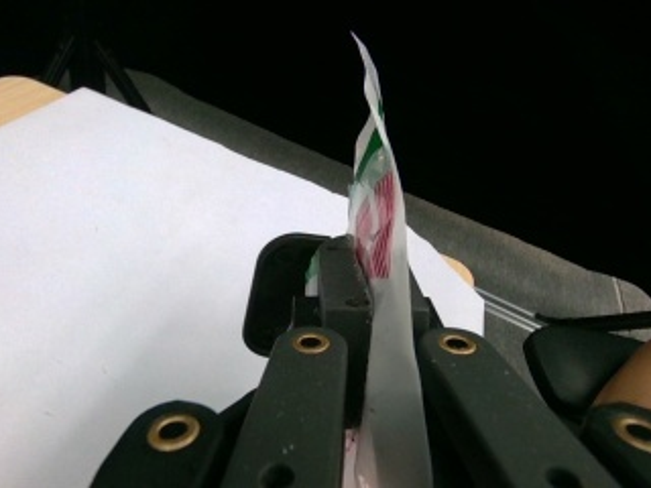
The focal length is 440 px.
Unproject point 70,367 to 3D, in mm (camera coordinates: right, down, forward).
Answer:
(-168, 81, 285)

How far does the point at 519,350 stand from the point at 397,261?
136.3 cm

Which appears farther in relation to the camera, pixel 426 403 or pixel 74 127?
pixel 74 127

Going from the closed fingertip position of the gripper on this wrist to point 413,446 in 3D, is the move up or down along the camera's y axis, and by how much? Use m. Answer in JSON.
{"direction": "down", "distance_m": 0.023}

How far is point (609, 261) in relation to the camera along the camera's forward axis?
4.430ft

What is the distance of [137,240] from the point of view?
0.37 m

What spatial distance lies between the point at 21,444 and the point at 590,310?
5.484 ft

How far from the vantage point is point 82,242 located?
35.5cm

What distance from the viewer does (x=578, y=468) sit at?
0.158ft

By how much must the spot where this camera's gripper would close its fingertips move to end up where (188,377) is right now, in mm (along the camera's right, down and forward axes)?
(-102, 84, 188)

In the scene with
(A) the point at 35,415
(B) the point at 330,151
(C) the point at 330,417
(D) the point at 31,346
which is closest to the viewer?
(C) the point at 330,417

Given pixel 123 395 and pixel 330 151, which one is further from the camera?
pixel 330 151

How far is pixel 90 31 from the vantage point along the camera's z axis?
1412 mm

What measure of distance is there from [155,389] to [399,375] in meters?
0.26

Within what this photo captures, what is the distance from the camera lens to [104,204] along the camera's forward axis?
39.1cm

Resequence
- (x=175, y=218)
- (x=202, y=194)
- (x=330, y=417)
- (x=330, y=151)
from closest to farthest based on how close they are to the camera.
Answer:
(x=330, y=417) < (x=175, y=218) < (x=202, y=194) < (x=330, y=151)

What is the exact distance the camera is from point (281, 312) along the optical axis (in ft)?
0.69

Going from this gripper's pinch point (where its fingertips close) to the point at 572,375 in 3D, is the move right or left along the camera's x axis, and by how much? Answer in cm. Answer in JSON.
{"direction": "right", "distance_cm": 20.7}

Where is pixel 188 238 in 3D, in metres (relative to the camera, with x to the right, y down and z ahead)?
(-0.122, -0.005, 0.390)

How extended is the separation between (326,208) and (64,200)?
248mm

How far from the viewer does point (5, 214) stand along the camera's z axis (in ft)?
1.16

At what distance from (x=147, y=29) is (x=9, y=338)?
1475mm

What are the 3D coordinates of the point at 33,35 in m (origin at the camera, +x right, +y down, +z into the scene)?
(-0.900, -0.643, 1.333)

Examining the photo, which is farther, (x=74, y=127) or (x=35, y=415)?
(x=74, y=127)

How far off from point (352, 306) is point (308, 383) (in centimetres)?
2.7

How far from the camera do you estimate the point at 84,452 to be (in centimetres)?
25.3

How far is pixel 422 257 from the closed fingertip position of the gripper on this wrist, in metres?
0.35
